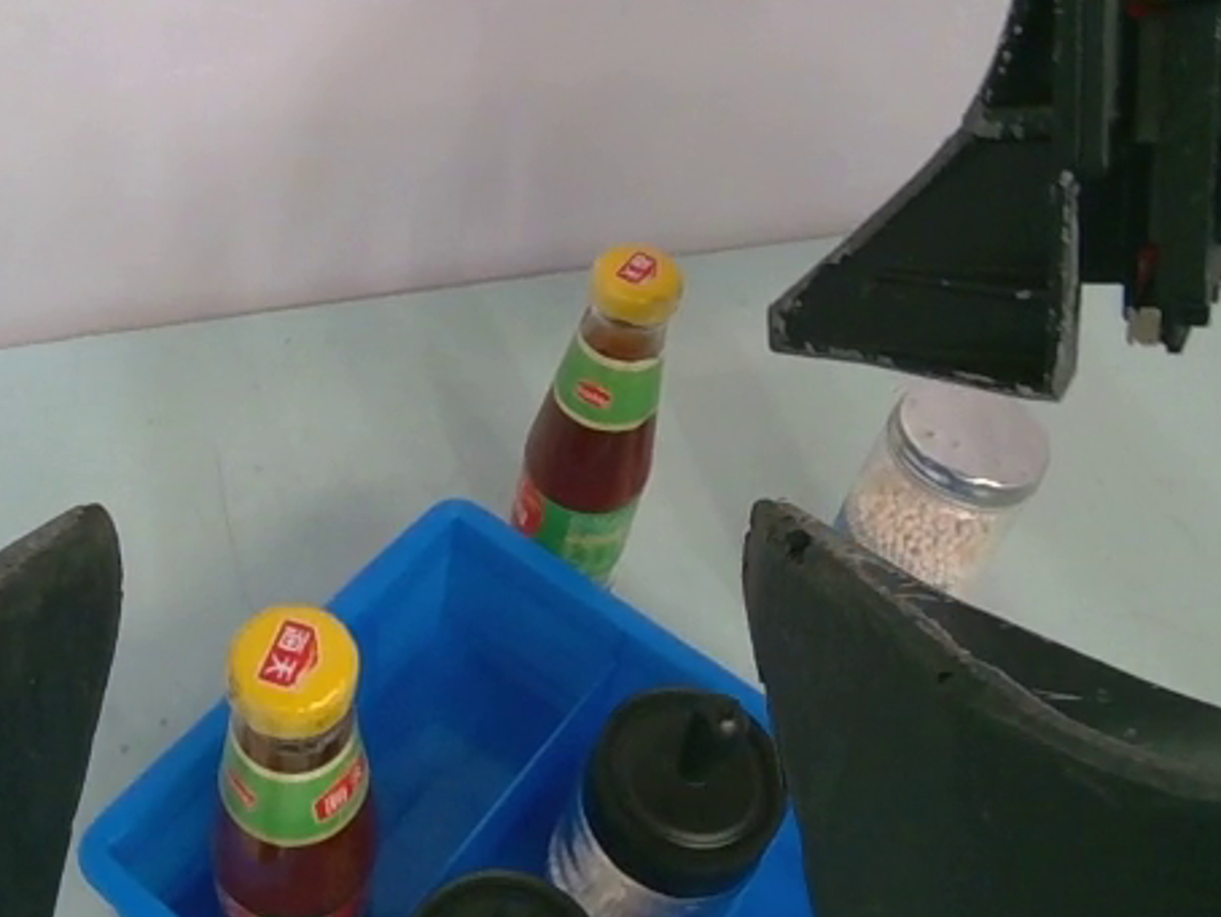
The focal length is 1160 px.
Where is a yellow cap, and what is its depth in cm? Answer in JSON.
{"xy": [291, 681], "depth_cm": 28.2}
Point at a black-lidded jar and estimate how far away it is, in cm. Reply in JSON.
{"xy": [671, 821], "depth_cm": 35.1}
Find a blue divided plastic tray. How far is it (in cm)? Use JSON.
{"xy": [506, 654], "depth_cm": 49.4}
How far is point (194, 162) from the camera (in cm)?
58.9
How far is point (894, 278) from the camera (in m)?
0.29
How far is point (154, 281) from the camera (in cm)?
63.3
